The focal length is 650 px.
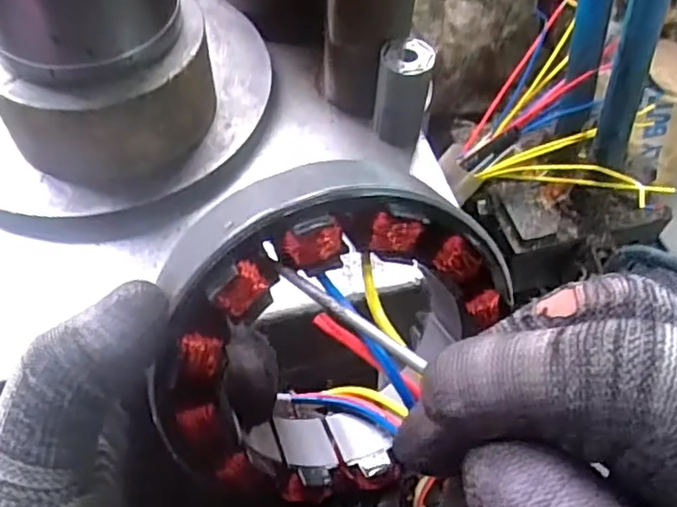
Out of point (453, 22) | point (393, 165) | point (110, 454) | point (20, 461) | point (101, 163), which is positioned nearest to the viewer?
point (20, 461)

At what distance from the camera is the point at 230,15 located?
0.547 meters

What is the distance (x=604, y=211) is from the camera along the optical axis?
22.71 inches

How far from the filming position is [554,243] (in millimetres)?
572

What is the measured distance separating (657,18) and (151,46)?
338 millimetres

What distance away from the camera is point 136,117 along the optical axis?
1.325ft

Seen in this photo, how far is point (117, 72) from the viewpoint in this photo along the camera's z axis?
1.326ft

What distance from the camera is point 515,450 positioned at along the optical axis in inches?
4.58

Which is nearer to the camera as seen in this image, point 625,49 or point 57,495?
point 57,495

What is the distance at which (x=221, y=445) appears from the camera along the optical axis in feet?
0.653

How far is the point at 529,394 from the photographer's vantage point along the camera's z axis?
11.1 cm

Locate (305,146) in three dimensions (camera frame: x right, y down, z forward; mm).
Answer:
(-26, -82, 499)

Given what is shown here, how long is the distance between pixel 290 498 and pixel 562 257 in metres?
0.445

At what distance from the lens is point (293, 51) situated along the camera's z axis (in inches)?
21.56

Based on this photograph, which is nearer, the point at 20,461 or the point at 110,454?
the point at 20,461

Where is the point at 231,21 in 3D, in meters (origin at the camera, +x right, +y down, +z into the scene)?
(-0.089, -0.194, 0.542)

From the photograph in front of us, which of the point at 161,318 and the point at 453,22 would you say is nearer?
the point at 161,318

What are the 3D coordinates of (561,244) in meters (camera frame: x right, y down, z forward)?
(0.198, -0.008, 0.575)

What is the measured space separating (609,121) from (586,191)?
0.070 m

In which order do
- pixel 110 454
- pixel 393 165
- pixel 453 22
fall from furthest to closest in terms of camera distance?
pixel 453 22 → pixel 393 165 → pixel 110 454

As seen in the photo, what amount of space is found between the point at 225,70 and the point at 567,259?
1.126 feet

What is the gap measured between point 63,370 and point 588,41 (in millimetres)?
483

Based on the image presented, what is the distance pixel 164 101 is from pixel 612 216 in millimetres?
402
